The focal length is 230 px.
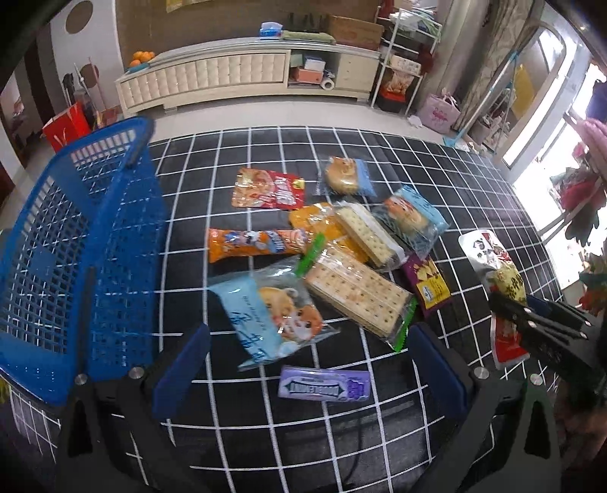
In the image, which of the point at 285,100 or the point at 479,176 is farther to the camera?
the point at 285,100

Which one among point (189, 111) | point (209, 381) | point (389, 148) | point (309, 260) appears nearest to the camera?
point (209, 381)

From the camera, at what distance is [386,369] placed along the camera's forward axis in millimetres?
198

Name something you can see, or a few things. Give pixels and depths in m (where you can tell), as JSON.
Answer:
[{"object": "purple chip bag", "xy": [428, 283], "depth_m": 0.238}, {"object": "red pouch", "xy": [269, 189], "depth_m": 0.281}, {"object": "light-blue cake pack", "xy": [273, 310], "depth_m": 0.181}, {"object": "long cracker pack", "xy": [356, 292], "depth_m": 0.221}, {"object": "cream cabinet", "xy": [227, 76], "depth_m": 1.032}, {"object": "blue basket", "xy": [76, 247]}]

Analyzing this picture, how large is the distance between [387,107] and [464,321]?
5.227ft

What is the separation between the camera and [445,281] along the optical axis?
0.253 meters

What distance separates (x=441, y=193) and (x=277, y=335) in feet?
1.107

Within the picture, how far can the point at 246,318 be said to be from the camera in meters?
0.176

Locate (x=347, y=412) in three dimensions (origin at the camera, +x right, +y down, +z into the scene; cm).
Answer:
(3.7, 14.5, 17.5)

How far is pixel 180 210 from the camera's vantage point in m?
0.260

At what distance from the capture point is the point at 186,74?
0.932 metres

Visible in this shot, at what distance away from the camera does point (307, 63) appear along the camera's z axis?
1068mm

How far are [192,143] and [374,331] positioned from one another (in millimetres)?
387

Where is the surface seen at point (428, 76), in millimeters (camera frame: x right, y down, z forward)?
(836, -1223, 1084)

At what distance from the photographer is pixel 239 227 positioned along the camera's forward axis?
25.7 centimetres

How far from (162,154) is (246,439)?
41.1cm

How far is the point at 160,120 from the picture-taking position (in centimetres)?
106.7

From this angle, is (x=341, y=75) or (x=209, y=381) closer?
(x=209, y=381)
